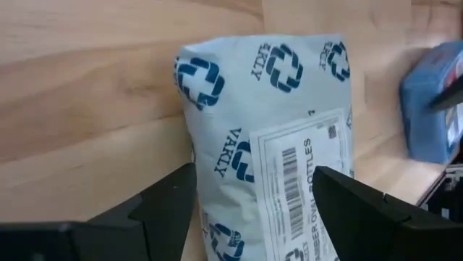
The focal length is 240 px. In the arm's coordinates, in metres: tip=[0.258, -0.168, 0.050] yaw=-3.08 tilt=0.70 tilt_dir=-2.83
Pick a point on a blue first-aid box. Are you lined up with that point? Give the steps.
Blue first-aid box: pixel (432, 127)
Spot straight below the gripper: (233, 165)
Error right in the image ≈ 0.359 m
Error up in the image ≈ -0.016 m, ignoring height (the point only appears above the landing spot because of the viewpoint)
Image right, in the arm's axes = (cos(yaw), sin(yaw)) = (cos(-3.08), sin(-3.08)) = (-0.998, -0.062)
Image up, in the arm's axes = (-sin(yaw), cos(yaw)) = (0.062, -0.998)
Move = error right × image right + error up × image up = 0.359 × (-0.998, -0.062) + (-0.016) × (0.062, -0.998) = (-0.359, -0.006) m
Target = tip + move = (0.258, -0.168) + (-0.359, -0.006) = (-0.101, -0.174) m
Length of the move = √((-0.359)² + (-0.006)²) = 0.359 m
Lined up (within 0.02 m)? 0.359 ≥ 0.02, so no
